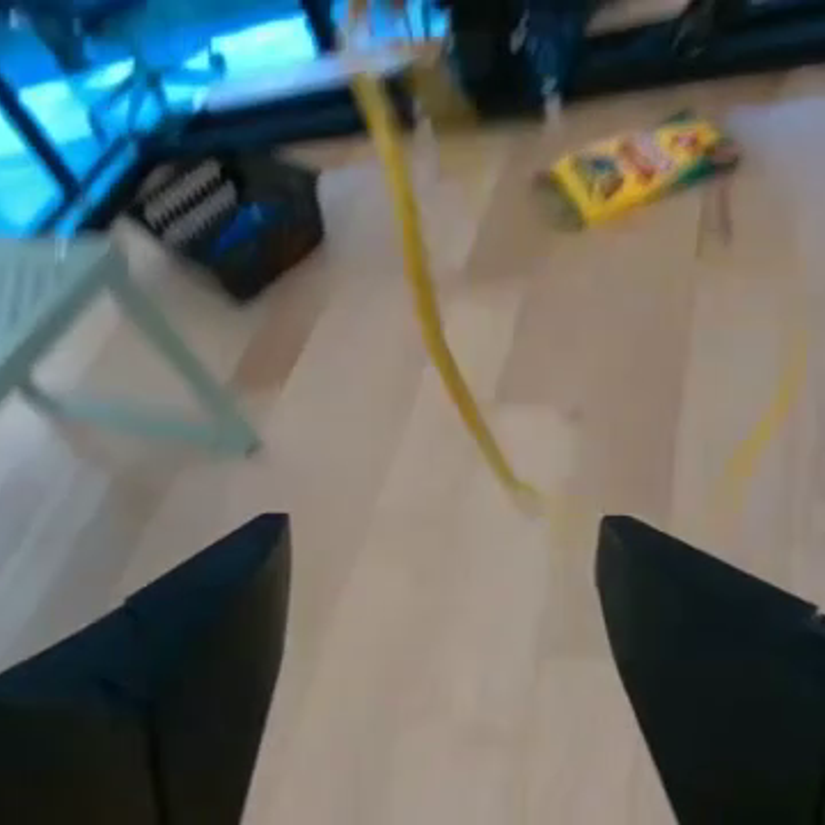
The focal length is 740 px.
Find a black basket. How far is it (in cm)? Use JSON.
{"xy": [253, 232], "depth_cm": 52.3}
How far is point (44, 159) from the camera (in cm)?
293.9
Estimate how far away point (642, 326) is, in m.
0.40
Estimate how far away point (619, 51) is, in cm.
55.0
